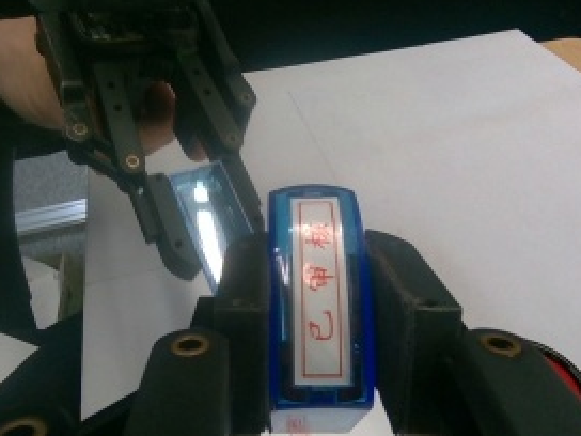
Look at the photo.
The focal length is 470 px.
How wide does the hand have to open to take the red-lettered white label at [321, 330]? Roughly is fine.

0.01 metres, roughly.

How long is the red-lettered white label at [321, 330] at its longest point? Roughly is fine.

Maybe 0.04 metres.

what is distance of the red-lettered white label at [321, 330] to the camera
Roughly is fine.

I'd say 0.09 metres.

